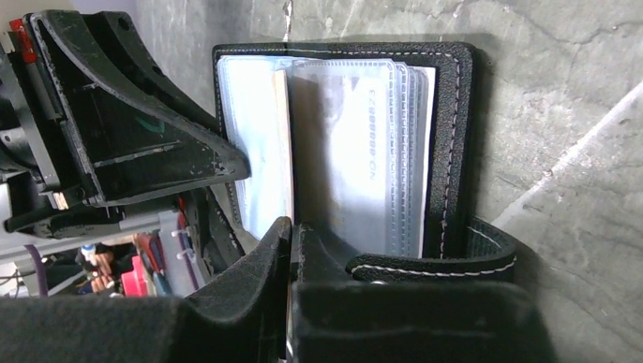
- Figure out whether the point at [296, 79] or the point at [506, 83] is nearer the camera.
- The point at [506, 83] is the nearer one.
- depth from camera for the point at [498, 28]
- Close to 86 mm.
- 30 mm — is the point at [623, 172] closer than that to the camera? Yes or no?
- No
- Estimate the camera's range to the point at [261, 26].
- Looks like 192 mm.
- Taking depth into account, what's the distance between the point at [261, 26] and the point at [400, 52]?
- 107 mm or so.
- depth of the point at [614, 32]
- Looks like 67 mm.
